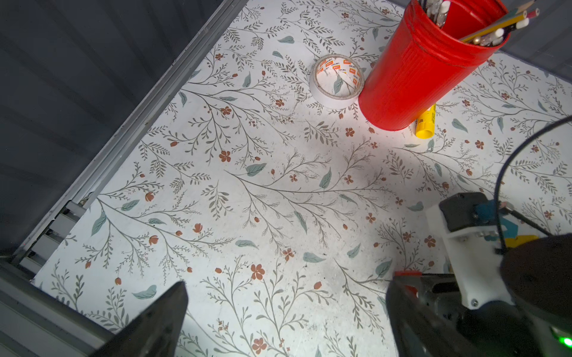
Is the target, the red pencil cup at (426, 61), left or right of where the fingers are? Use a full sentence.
With respect to the fingers, the red pencil cup at (426, 61) is located on the right.
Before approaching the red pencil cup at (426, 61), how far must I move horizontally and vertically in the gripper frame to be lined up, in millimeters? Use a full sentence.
The in-plane displacement from the gripper axis to the red pencil cup at (426, 61) amounts to 165 millimeters right and 97 millimeters up.
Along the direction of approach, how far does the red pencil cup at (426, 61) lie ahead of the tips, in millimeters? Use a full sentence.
For the fingertips to be even with the red pencil cup at (426, 61), the arm must advance 201 millimeters.
